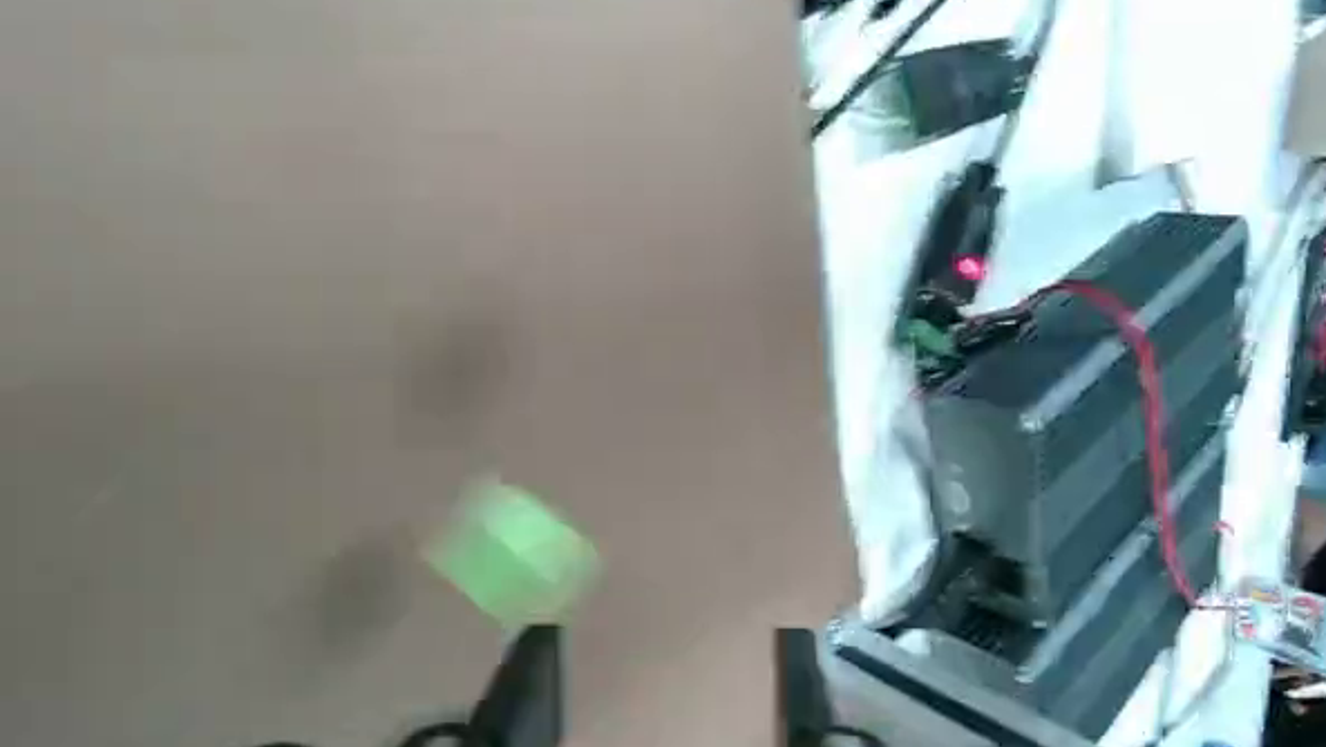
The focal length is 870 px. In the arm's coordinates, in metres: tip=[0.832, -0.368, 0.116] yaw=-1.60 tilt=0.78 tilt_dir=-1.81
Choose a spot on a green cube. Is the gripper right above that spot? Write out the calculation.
Green cube: at (517, 551)
Where the gripper would land: (411, 500)
Gap right in the image ≈ -0.020 m, ignoring height (the point only appears right of the landing spot because of the viewpoint)
Gap up in the image ≈ 0.024 m, ignoring height (the point only appears below the landing spot because of the viewpoint)
Image right, in the arm's axes = (cos(yaw), sin(yaw)) = (cos(-1.60), sin(-1.60)) = (-0.029, -1.000)
Image up, in the arm's axes = (-sin(yaw), cos(yaw)) = (1.000, -0.029)
Move = gap right * image right + gap up * image up = -0.020 * (-0.029, -1.000) + 0.024 * (1.000, -0.029) = (0.025, 0.019) m
New position = tip + move = (0.832, -0.368) + (0.025, 0.019) = (0.857, -0.349) m
Distance to move = sqrt(0.025^2 + 0.019^2) = 0.031 m
Lined up (within 0.02 m)? 0.031 >= 0.02, so no
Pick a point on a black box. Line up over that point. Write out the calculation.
Black box: at (1072, 426)
Where the gripper would land: (411, 500)
Gap right in the image ≈ 0.254 m
Gap up in the image ≈ -0.023 m, ignoring height (the point only appears above the landing spot because of the viewpoint)
Image right, in the arm's axes = (cos(yaw), sin(yaw)) = (cos(-1.60), sin(-1.60)) = (-0.029, -1.000)
Image up, in the arm's axes = (-sin(yaw), cos(yaw)) = (1.000, -0.029)
Move = gap right * image right + gap up * image up = 0.254 * (-0.029, -1.000) + (-0.023) * (1.000, -0.029) = (-0.030, -0.253) m
New position = tip + move = (0.832, -0.368) + (-0.030, -0.253) = (0.802, -0.621) m
Distance to move = sqrt((-0.030)^2 + (-0.253)^2) = 0.255 m
Lined up already (within 0.02 m)? 0.255 >= 0.02, so no
